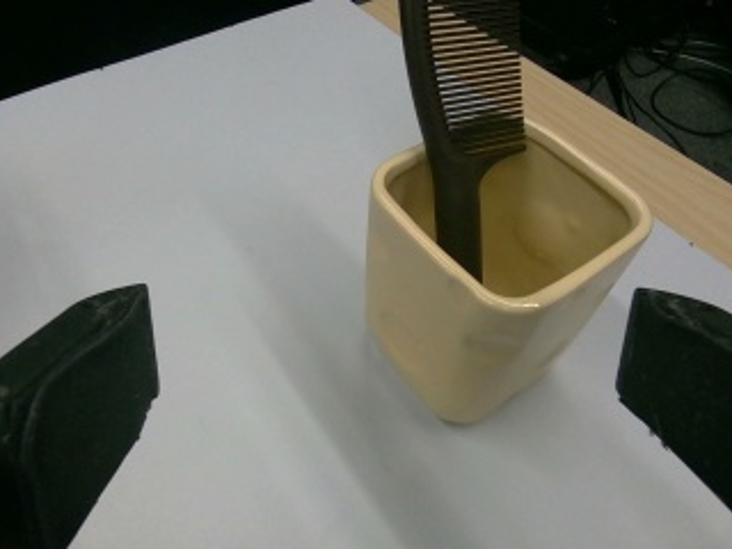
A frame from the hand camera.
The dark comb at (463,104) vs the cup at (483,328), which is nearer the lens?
The cup.
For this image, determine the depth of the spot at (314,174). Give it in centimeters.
34.6 centimeters.
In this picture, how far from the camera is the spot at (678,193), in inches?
Its depth is about 14.4 inches.
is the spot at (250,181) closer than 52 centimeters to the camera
Yes.
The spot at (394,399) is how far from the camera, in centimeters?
Depth: 25.0 centimeters.
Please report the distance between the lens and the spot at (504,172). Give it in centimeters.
22.1 centimeters or so.
